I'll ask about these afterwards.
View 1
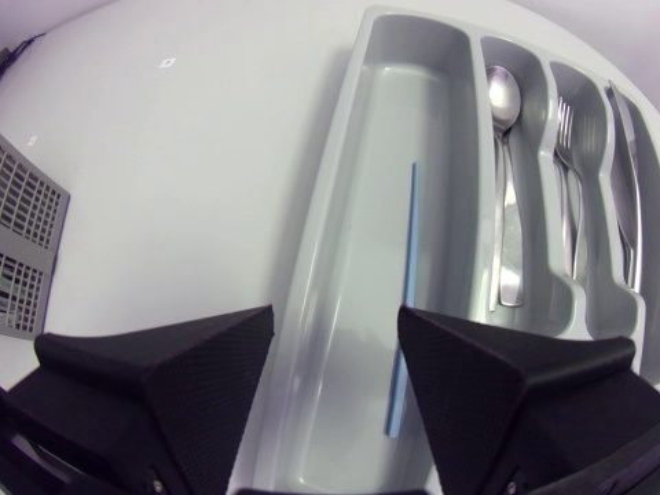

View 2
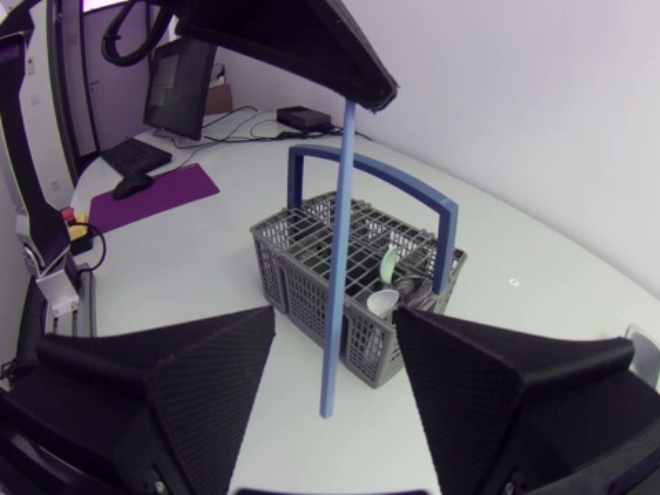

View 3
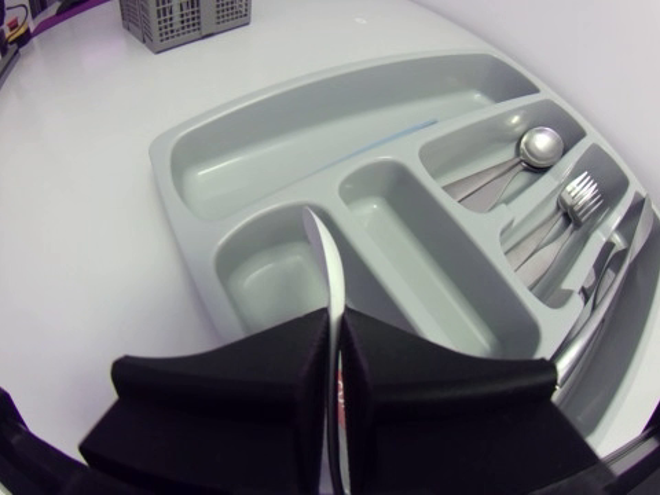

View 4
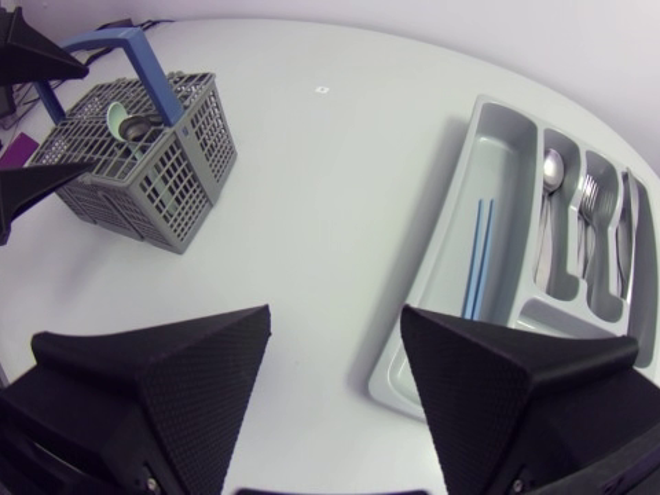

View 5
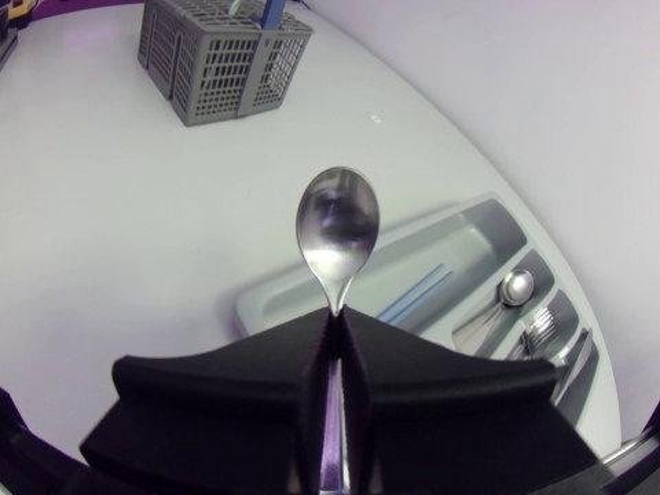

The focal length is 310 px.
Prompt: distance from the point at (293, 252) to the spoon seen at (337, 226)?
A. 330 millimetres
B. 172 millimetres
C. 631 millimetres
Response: B

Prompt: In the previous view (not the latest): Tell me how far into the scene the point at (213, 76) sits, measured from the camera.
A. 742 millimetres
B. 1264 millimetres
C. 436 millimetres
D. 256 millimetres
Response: D

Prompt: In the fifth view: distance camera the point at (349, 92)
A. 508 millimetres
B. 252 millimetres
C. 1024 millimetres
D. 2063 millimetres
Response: A

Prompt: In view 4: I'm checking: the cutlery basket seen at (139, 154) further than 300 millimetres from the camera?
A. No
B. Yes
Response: A

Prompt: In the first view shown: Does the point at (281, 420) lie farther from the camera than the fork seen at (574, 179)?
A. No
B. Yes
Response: A

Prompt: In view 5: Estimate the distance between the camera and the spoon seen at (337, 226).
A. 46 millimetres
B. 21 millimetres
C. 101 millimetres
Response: C

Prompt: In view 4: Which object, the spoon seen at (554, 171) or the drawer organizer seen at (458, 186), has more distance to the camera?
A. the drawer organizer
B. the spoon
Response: B

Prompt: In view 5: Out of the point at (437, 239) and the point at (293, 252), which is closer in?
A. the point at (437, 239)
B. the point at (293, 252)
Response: B

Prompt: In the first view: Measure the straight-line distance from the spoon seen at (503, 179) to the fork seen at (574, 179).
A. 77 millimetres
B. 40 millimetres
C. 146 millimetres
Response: A

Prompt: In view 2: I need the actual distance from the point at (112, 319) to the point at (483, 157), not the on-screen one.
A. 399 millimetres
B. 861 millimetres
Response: B

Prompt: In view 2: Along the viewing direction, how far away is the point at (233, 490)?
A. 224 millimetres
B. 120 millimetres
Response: A

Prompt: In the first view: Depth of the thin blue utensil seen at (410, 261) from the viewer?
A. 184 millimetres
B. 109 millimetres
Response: A

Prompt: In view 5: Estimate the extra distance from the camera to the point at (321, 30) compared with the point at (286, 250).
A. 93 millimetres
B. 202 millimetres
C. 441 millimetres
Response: C

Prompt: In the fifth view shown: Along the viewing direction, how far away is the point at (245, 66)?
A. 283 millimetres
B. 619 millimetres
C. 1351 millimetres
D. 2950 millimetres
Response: A

